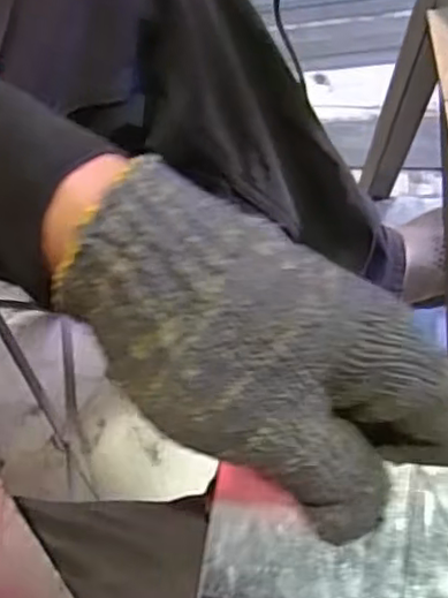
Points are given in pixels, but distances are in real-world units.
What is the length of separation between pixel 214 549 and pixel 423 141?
0.826m

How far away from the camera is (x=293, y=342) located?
0.197m

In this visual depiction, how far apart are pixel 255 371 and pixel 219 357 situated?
0.010 meters

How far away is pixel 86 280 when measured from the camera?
8.07 inches

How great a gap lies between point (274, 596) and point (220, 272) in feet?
0.371

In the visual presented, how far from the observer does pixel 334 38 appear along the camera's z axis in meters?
1.048

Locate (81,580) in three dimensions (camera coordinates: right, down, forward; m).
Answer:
(-0.053, 0.105, 0.259)

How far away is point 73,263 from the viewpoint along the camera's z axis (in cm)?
20.7

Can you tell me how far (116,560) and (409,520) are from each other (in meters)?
0.113

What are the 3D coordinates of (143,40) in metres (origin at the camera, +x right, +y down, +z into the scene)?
(-0.041, -0.134, 0.421)

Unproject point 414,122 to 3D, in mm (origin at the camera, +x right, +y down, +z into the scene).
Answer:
(178, -159, 682)

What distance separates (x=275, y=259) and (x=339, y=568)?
0.105 m

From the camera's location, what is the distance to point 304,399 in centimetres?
20.1

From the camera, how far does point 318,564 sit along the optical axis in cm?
22.9

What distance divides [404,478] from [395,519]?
0.046 ft

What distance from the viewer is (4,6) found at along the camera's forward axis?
1.314 ft

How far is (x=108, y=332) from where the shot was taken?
206 mm

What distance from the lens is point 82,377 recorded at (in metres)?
0.925
